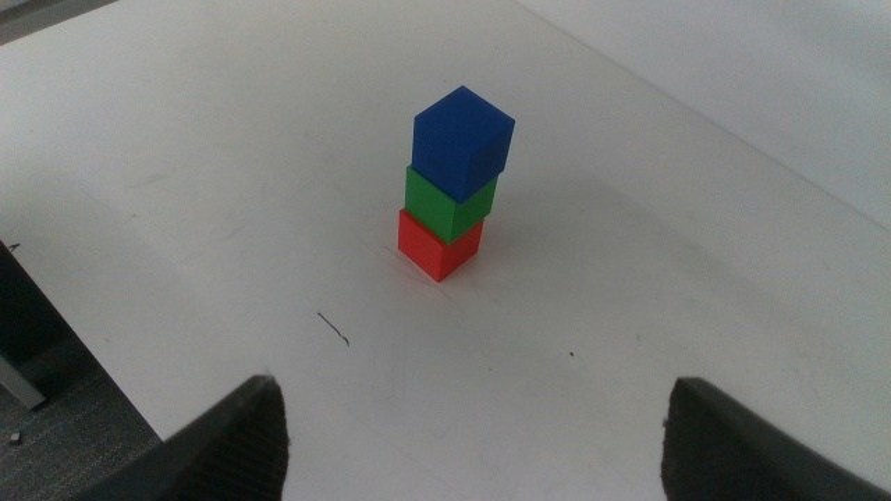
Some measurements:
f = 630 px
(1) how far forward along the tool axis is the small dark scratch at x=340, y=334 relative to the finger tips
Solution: The small dark scratch at x=340, y=334: 33.0 cm.
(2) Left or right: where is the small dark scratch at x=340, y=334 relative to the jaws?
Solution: Should be left.
